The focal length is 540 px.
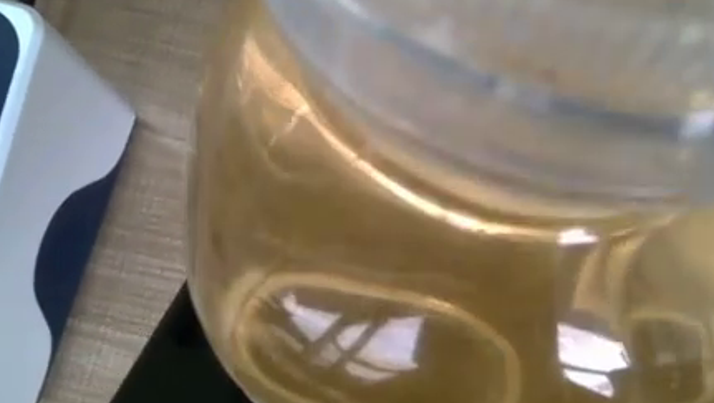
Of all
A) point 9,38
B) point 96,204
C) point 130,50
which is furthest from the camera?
point 130,50

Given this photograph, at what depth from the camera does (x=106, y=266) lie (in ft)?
0.60

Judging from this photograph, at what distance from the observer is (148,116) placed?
7.78 inches

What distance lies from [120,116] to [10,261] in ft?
0.19

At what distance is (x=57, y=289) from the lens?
0.516 feet

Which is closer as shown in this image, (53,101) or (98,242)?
(53,101)

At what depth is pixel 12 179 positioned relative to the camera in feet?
0.43

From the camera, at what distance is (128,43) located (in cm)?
20.6

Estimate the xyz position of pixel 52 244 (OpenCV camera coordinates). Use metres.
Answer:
(-0.084, 0.012, 0.150)

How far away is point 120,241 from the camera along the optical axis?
0.606 ft

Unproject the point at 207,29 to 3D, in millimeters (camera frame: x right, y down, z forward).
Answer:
(-57, -66, 209)

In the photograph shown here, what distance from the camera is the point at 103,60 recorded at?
0.665 ft

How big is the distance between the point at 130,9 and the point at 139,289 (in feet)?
0.36

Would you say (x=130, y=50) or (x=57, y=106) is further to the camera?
(x=130, y=50)

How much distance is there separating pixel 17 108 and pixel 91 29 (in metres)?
0.09

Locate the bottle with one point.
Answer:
[504,259]

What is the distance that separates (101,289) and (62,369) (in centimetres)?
2.7

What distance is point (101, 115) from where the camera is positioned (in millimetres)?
160
